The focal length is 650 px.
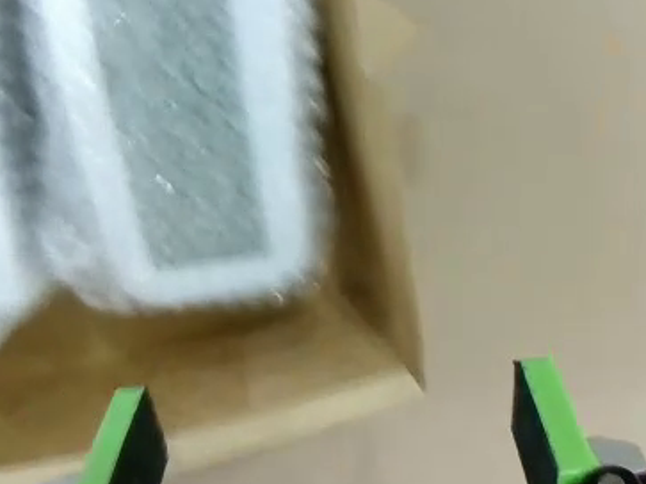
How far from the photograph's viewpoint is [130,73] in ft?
0.584

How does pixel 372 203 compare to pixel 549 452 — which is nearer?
pixel 549 452

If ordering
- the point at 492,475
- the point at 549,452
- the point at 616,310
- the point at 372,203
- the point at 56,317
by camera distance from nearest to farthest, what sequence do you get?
the point at 549,452 → the point at 372,203 → the point at 56,317 → the point at 616,310 → the point at 492,475

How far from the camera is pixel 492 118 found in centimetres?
27.2

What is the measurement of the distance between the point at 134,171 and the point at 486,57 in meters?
0.156

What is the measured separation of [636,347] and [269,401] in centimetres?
23.6

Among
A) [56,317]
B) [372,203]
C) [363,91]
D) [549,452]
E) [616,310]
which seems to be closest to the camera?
[549,452]

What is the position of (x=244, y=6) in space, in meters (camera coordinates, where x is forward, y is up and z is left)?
(0.173, 0.066, 0.022)

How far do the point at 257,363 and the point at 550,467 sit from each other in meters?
0.153

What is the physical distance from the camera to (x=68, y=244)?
0.643 feet

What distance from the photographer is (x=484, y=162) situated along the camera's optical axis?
0.280 m

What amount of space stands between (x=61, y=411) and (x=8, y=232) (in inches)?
3.52

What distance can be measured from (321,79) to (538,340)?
18.0 centimetres

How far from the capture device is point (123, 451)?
117 mm

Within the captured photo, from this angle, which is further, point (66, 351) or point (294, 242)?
point (66, 351)

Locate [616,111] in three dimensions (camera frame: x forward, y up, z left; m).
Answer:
(0.282, 0.061, -0.140)

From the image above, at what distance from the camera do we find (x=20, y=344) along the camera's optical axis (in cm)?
26.4

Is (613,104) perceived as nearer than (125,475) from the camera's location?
No

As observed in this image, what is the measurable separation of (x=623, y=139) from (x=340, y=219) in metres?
0.145

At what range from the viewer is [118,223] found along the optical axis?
0.202 meters

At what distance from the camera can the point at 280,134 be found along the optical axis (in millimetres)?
194

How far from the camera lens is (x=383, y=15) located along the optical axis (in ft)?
0.578

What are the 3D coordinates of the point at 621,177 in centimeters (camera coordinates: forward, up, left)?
(29.5, 3.1, -14.7)
